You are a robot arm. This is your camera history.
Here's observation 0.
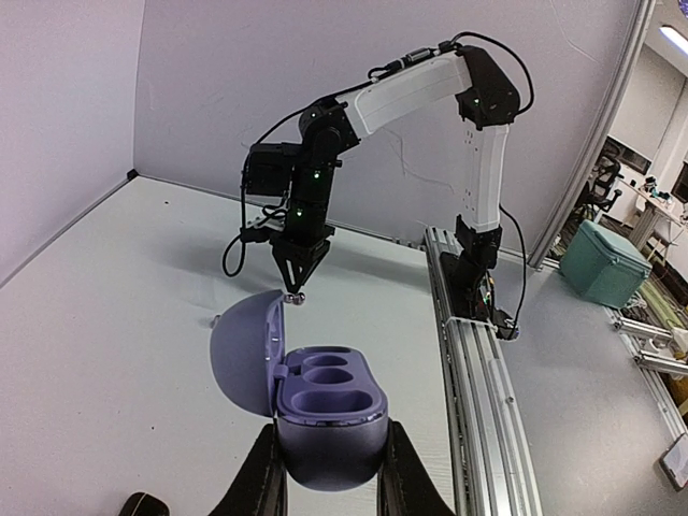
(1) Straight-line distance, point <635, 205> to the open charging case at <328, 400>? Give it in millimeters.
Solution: 5309 mm.
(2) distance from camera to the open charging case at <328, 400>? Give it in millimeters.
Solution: 81 mm.
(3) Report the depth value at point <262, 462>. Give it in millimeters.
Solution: 68 mm.
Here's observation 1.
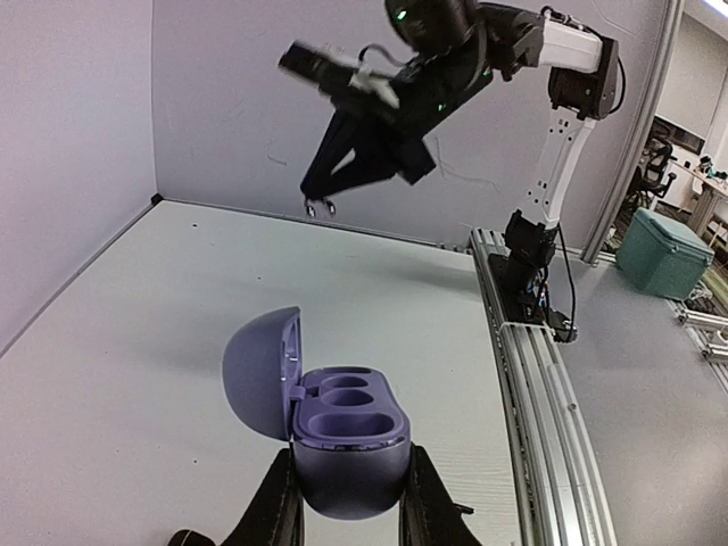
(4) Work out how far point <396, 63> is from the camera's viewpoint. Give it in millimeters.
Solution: 656 mm.
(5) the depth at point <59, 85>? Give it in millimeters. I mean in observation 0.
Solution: 455 mm.
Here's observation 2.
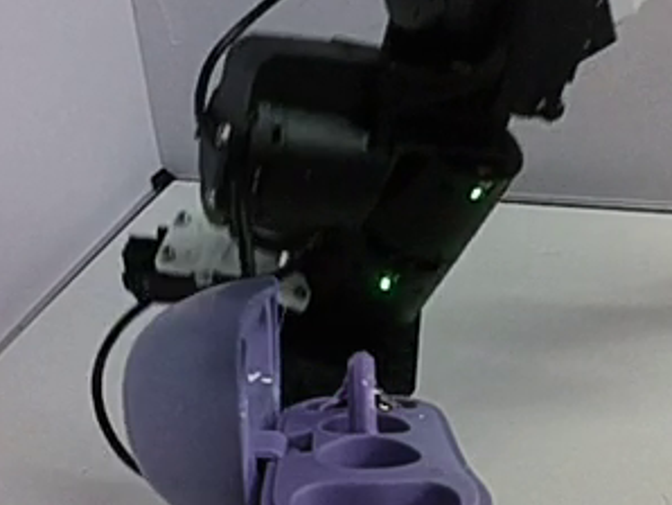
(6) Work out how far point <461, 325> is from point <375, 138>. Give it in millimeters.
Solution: 382 mm.
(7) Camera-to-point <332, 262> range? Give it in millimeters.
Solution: 321 mm.
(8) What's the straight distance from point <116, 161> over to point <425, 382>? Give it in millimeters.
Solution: 482 mm.
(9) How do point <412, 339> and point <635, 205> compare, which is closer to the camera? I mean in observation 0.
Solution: Point <412, 339>.
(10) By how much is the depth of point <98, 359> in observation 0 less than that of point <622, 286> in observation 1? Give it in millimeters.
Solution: 380 mm.
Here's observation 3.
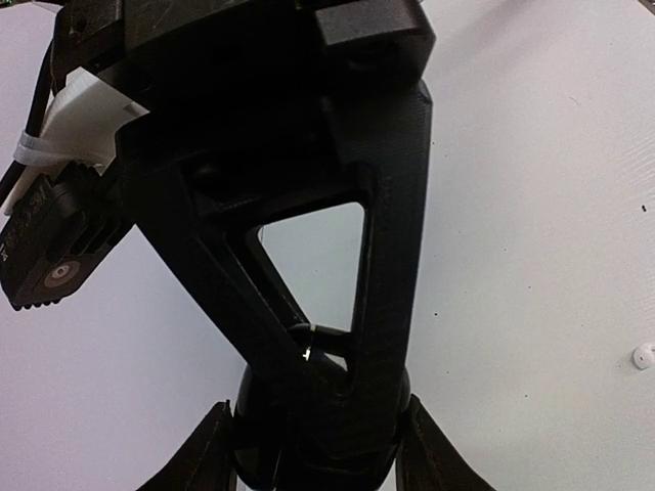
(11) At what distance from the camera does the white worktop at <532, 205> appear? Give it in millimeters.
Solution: 278 mm.
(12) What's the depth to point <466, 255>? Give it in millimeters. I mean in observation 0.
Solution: 655 mm.
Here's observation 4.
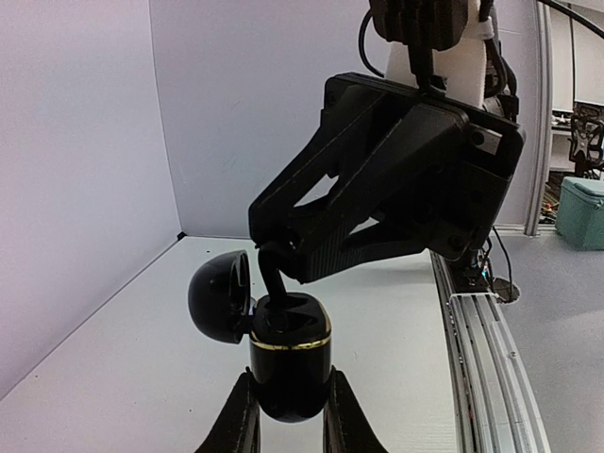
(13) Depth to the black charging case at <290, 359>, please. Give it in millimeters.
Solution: 81 mm.
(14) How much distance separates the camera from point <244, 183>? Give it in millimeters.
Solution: 889 mm.
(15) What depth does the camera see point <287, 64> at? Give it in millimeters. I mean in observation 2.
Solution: 250 mm.
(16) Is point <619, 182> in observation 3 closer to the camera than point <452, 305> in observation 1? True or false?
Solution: True.
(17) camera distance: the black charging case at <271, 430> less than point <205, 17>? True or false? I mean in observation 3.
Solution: False.
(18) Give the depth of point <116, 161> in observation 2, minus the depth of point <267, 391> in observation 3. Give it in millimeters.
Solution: 783 mm.
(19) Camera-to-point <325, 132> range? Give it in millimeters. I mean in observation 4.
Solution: 117 mm.
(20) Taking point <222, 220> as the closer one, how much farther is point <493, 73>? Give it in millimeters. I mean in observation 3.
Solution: 289 mm.
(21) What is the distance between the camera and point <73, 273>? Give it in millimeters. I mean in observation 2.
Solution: 774 mm.
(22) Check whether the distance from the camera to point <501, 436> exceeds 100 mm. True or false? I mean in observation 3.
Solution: True.
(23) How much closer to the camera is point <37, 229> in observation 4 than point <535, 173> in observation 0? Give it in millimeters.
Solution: 270 mm.
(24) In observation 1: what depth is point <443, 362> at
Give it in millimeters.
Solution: 528 mm.
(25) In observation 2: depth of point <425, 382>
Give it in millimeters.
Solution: 573 mm.
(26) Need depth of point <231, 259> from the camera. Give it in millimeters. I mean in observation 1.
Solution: 664 mm.
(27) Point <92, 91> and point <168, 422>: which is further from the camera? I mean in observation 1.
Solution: Point <92, 91>.
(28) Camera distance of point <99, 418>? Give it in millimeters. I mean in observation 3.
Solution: 373 mm.
